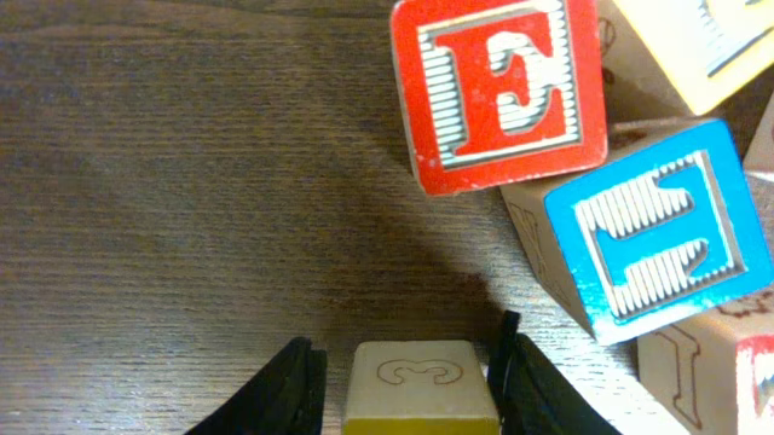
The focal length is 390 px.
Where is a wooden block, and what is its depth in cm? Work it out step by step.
Position in the image: (417, 394)
Edge pixels: (350, 387), (486, 387)
Apparent size = 486 − 350 = 136 px
True size ≈ 2.8 cm
Depth = focal length × true size ÷ apparent size = 390 × 2.8 ÷ 136 = 8.0 cm
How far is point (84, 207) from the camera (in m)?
0.100
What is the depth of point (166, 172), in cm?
9.8
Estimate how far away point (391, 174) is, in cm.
9.6
